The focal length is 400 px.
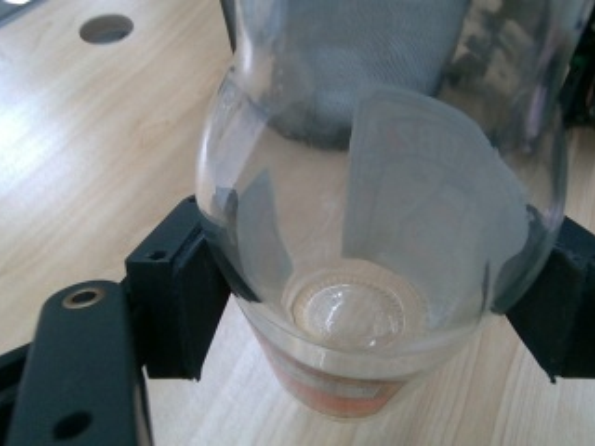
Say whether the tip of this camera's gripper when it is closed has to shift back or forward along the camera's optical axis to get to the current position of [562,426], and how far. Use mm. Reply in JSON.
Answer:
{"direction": "forward", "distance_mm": 87}

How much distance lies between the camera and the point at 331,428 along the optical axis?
206 millimetres

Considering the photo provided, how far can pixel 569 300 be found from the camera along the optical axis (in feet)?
0.237

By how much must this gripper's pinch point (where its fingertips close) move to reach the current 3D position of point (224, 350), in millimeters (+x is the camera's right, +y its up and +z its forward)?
(-62, -66, 121)

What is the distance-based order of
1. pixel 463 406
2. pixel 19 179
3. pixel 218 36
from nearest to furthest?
pixel 463 406
pixel 19 179
pixel 218 36

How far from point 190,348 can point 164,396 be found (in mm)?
162

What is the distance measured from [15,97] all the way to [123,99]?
0.088 metres

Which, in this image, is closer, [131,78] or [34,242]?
[34,242]

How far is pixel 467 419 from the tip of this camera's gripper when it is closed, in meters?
0.151

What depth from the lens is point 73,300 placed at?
76 millimetres

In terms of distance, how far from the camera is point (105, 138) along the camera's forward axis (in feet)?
1.070

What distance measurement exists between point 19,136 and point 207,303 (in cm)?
32.1

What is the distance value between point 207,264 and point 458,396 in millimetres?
182

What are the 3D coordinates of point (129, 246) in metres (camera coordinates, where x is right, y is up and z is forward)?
(-0.109, -0.015, 0.273)

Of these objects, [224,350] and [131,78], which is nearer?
[224,350]

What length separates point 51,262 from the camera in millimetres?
268

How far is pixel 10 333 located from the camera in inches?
9.64

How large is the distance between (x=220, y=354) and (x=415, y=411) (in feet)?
0.365

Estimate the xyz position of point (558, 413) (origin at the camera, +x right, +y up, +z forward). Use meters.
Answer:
(0.139, -0.102, 0.202)

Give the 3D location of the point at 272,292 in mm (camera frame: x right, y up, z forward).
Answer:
(-5, -13, 77)

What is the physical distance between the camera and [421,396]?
0.692 feet

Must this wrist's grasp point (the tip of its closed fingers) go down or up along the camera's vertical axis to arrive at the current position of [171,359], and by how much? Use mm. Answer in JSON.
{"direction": "down", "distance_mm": 21}

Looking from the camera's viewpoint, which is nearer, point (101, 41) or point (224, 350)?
point (224, 350)

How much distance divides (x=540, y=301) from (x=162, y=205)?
0.254m

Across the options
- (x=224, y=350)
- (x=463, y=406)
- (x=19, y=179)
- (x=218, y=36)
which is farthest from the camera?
(x=218, y=36)

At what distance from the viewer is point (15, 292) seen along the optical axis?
0.847ft

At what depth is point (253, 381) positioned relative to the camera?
222mm
